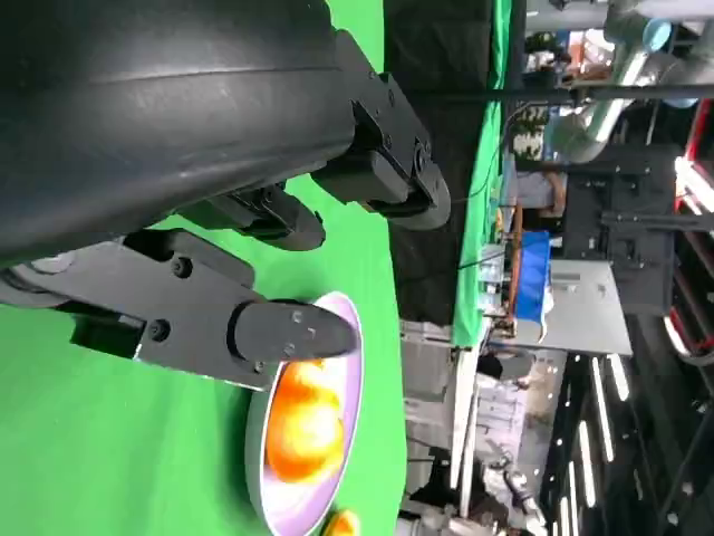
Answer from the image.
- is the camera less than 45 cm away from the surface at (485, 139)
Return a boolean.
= False
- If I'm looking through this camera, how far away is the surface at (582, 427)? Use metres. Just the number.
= 5.407
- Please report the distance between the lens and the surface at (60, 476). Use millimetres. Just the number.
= 171
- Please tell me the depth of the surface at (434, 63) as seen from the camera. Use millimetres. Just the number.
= 878
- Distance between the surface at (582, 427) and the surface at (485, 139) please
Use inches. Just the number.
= 219.4
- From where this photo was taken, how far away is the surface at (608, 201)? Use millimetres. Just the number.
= 2376
